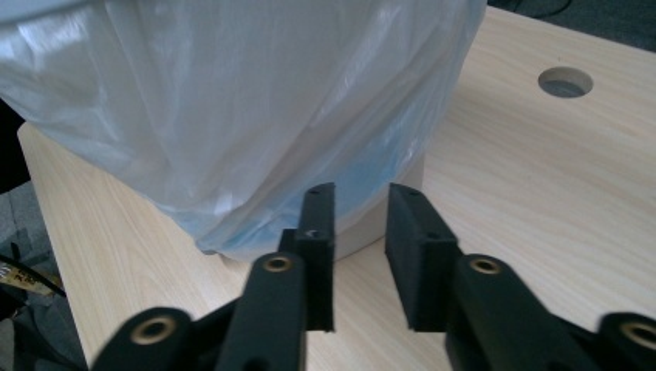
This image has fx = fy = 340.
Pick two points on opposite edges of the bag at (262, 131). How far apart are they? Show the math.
Real size: about 18.1 cm
Edges: (41, 131), (432, 131)
Apparent size = 432 - 41 = 391 px
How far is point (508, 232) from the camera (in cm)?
27.5
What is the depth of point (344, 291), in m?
0.276
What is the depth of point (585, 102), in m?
0.331
